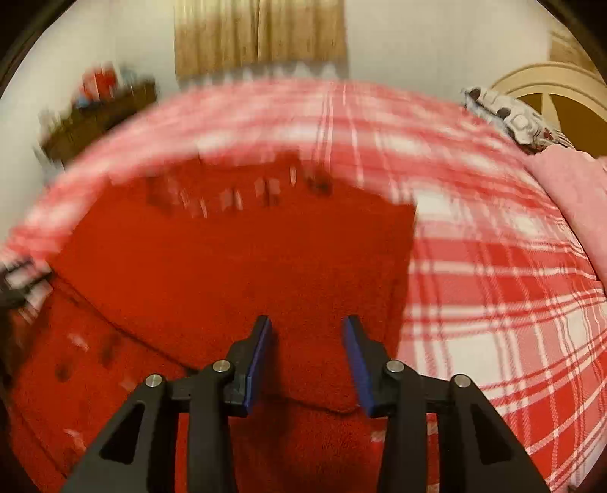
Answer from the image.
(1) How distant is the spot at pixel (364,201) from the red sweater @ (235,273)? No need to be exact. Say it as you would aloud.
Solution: Thirteen centimetres.
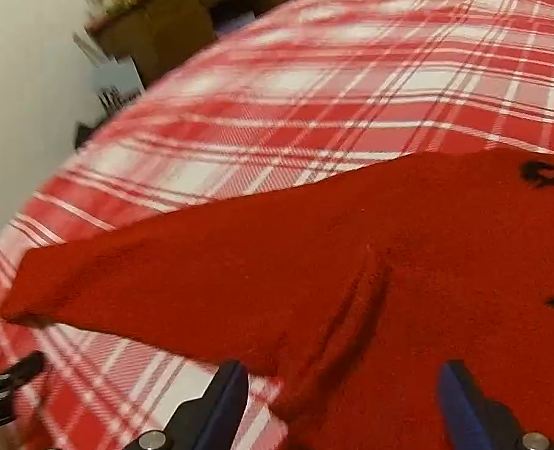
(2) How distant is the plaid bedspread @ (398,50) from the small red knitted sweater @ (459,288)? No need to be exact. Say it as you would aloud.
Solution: Thirty-five centimetres.
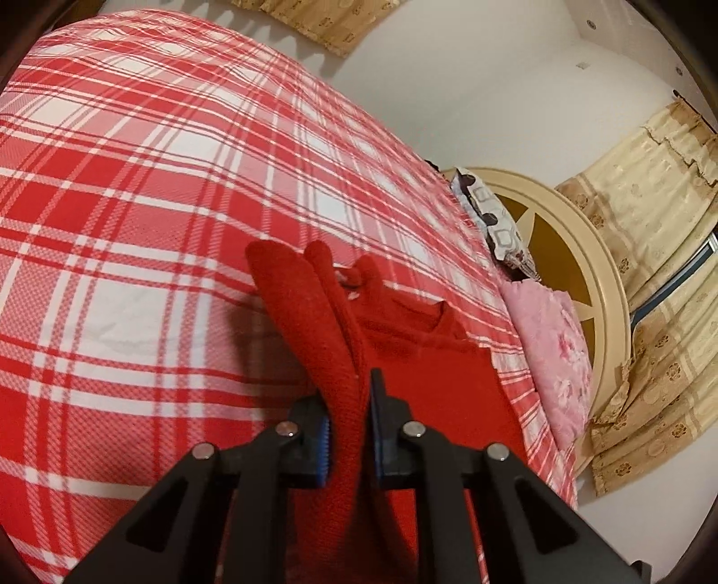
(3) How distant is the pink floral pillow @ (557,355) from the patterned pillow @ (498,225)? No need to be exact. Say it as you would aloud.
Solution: Fifty-nine centimetres.
